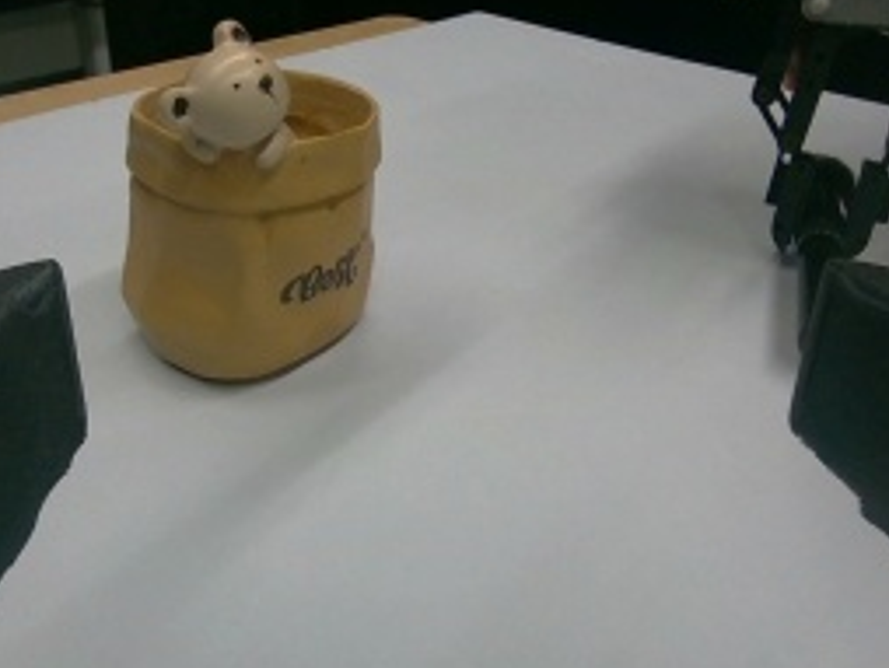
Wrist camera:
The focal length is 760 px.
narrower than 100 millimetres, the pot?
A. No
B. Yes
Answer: B
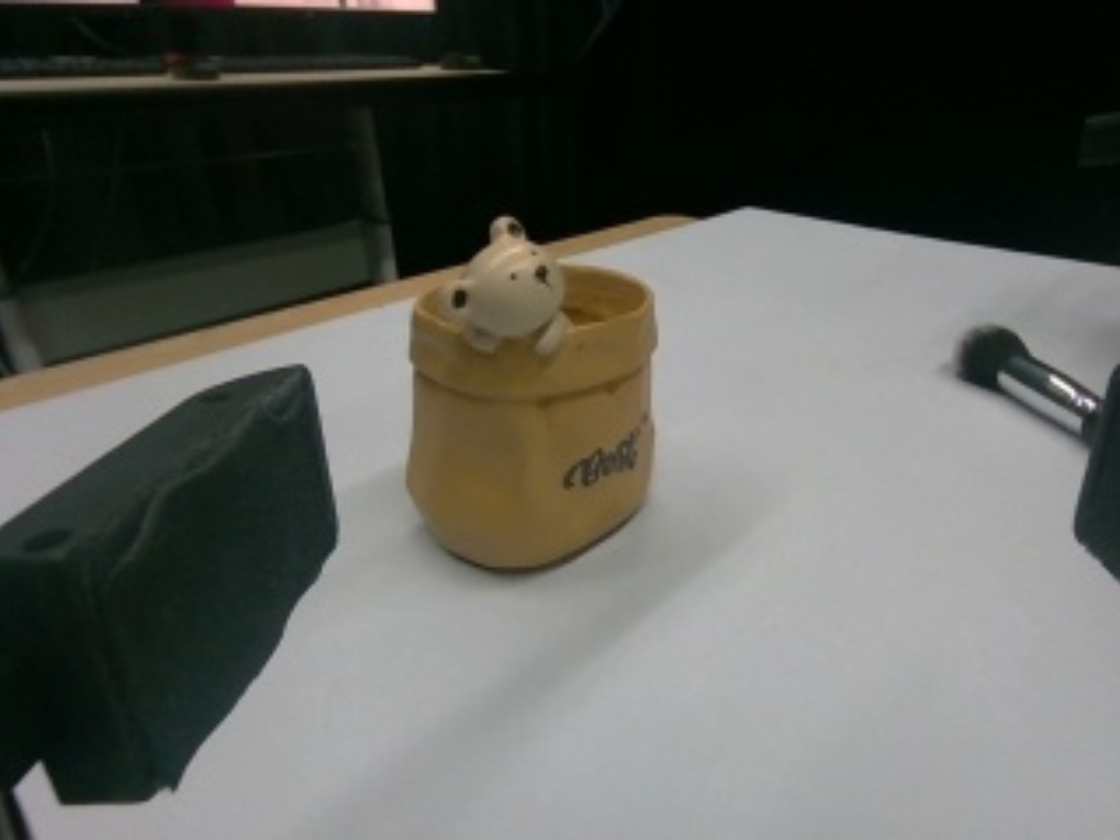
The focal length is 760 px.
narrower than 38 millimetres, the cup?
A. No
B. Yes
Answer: A
